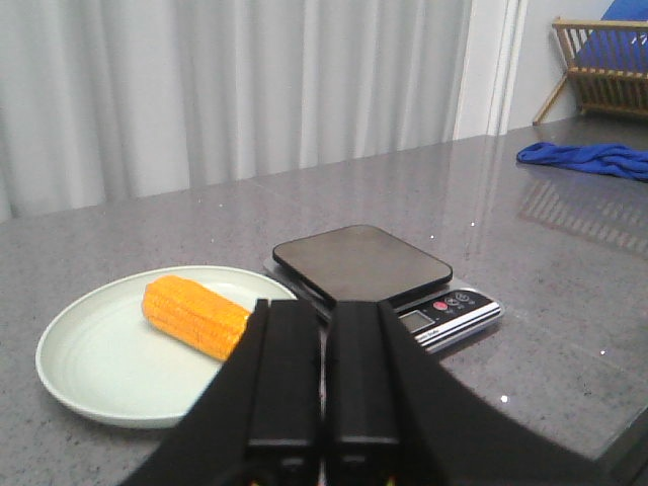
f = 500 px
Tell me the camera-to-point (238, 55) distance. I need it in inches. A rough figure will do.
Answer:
29 inches.
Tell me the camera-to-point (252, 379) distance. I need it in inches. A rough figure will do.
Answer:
3 inches.
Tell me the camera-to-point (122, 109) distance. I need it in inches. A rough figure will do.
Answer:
27 inches.
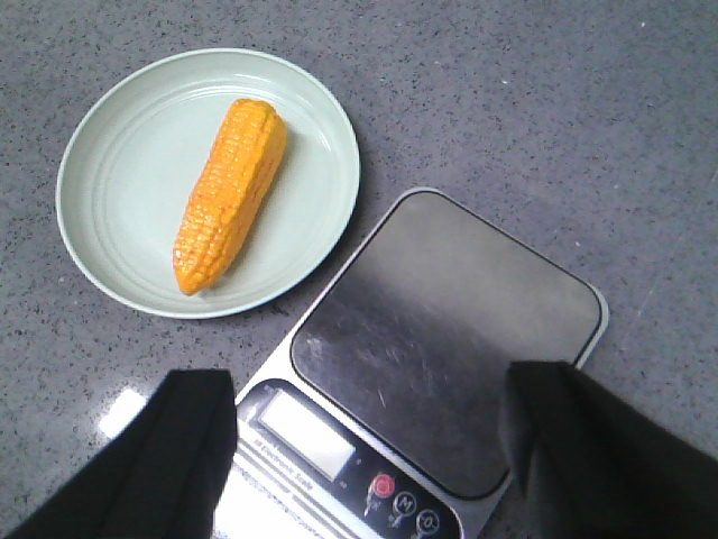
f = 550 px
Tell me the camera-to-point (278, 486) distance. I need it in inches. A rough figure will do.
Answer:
12 inches.
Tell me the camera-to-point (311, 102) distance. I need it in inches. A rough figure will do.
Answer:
15 inches.
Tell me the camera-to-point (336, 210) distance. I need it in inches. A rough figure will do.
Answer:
14 inches.
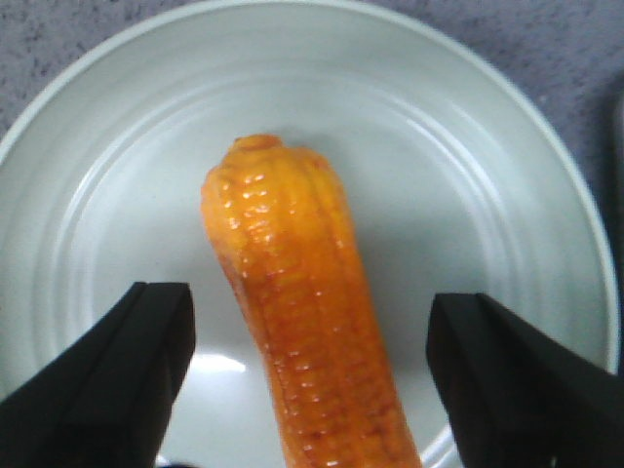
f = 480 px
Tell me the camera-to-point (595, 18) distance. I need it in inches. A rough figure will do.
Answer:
7 inches.
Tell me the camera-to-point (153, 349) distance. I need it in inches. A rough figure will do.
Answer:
3 inches.
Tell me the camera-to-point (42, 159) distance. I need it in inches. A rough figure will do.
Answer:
6 inches.
